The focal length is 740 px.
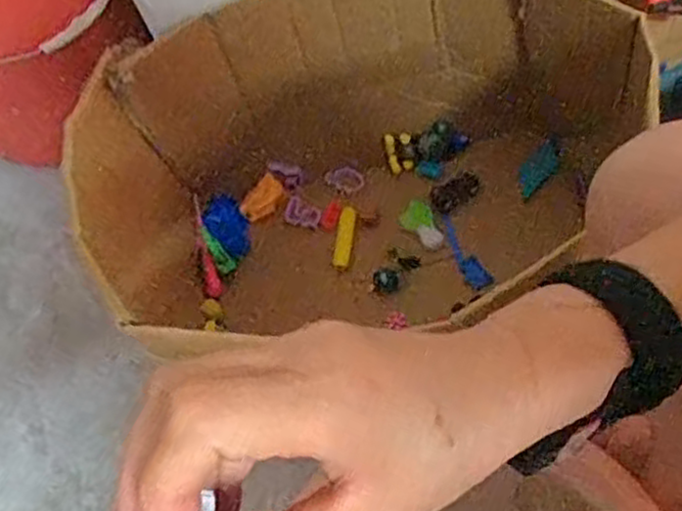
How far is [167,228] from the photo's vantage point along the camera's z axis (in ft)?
2.93

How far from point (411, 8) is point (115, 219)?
1.295 feet

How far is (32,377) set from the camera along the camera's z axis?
0.94 m

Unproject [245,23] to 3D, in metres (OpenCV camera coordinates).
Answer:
(-0.100, -0.254, 0.835)

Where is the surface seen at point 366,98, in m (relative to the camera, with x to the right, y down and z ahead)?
(0.036, -0.199, 0.936)

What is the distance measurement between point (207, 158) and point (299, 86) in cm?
14.4

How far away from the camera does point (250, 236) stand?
97.3 centimetres

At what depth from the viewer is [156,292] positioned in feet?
2.88

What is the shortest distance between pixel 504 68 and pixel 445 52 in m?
0.07

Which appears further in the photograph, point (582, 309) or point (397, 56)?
point (397, 56)

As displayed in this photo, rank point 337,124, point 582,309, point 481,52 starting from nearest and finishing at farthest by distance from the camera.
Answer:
point 582,309
point 481,52
point 337,124

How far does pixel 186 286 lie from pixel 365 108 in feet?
1.02

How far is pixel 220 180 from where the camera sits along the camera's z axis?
94.8 cm

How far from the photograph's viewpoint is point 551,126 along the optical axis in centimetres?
90.6

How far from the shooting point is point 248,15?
82.9cm

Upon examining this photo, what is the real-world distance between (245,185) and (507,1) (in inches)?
15.61

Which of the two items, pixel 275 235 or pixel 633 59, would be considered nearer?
pixel 633 59

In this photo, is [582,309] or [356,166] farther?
[356,166]

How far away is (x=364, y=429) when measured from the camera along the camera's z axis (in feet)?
0.68

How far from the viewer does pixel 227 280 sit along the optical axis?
0.94 meters

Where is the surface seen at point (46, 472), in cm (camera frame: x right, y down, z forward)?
(-31.5, 23.8, 87.3)

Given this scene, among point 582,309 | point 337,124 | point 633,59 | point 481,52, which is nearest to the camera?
point 582,309

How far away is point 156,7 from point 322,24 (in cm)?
17.3
